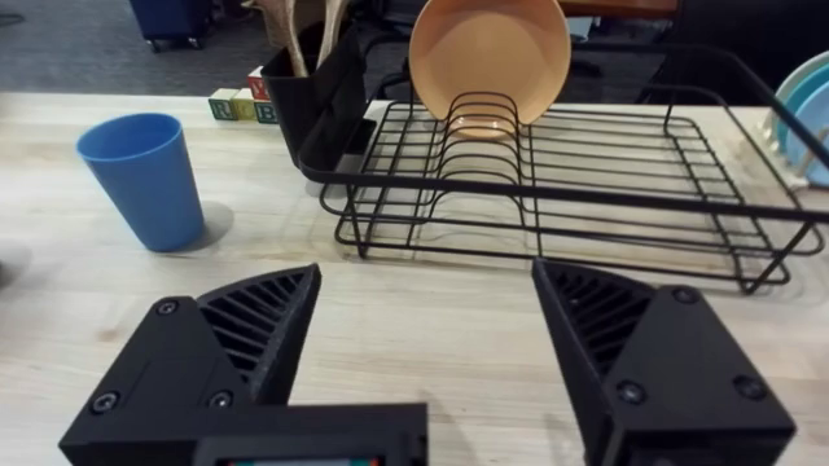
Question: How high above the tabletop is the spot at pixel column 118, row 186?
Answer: ~7.9 cm.

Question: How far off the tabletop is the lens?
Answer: ~28.5 cm.

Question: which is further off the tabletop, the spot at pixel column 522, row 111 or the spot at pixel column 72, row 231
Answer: The spot at pixel column 522, row 111.

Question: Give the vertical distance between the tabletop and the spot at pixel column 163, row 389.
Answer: ~20.3 cm.

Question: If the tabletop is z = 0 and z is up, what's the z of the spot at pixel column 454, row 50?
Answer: ~9.0 cm.

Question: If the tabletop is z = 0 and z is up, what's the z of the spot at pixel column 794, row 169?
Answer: ~1.6 cm.

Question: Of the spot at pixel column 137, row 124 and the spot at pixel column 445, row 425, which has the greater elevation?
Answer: The spot at pixel column 137, row 124.

